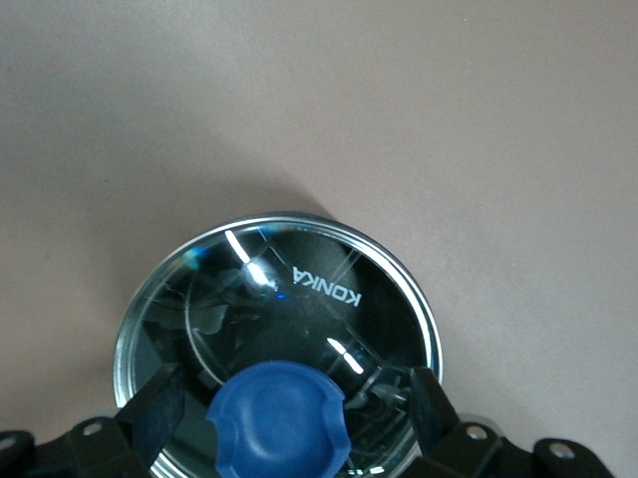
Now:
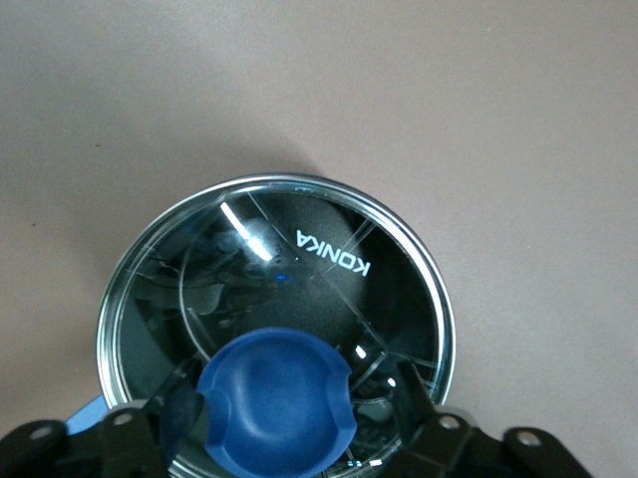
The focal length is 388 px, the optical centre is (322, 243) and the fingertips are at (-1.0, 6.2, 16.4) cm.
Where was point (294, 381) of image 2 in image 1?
[293, 407]
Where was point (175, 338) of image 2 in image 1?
[182, 357]
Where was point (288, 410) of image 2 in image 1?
[289, 433]
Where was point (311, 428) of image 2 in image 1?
[310, 448]
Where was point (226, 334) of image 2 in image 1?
[230, 352]
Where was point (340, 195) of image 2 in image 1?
[332, 232]
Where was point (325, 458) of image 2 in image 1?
[323, 474]
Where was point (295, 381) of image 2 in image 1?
[295, 407]
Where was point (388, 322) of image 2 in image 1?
[382, 338]
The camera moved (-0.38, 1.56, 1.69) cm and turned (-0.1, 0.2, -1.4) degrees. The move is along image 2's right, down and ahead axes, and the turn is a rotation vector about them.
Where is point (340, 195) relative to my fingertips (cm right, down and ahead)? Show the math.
In image 1: (332, 232)
Lens distortion: small
With the camera's turn undone = (332, 232) rotated by (0.1, -0.2, 1.4) degrees = (331, 232)
Shift in y = 232 - 195 = 37 px
Pixels from centre = 232 - 243 = -11 px
Depth = (focal length * move down - pixels from centre * move ahead) / shift = (388 * 1.56 - (-11) * 1.69) / 37 = (605.28 - (-18.59)) / 37 = 623.87 / 37 = 16.9 cm
Right of the camera = (x - centre x) * depth / focal length = (340 - 322) * 16.9 / 388 = 0.8 cm
Down from the camera = (y - centre y) * depth / focal length = (195 - 243) * 16.9 / 388 = -2.1 cm
Offset = (right, down, depth) - fingertips = (0.8, -2.1, 16.9) - (-1.0, 6.2, 16.4) = (1.8, -8.3, 0.5) cm
Is that point where the fingertips would close? no
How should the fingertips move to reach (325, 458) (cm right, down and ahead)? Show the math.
In image 1: (323, 474)
Lens distortion: small
With the camera's turn undone = (323, 474) rotated by (0.1, -0.2, 1.4) degrees = (316, 473)
Shift in y = 473 - 458 = 15 px
Pixels from centre = 473 - 243 = 230 px
Depth = (focal length * move down - pixels from centre * move ahead) / shift = (388 * 1.56 - 230 * 1.69) / 15 = (605.28 - 388.7) / 15 = 216.58 / 15 = 14.4 cm
Right of the camera = (x - centre x) * depth / focal length = (325 - 322) * 14.4 / 388 = 0.1 cm
Down from the camera = (y - centre y) * depth / focal length = (458 - 243) * 14.4 / 388 = 8.0 cm
Offset = (right, down, depth) - fingertips = (0.1, 8.0, 14.4) - (-1.0, 6.2, 16.4) = (1.1, 1.8, -2.0) cm
Is that point where the fingertips would close? maybe
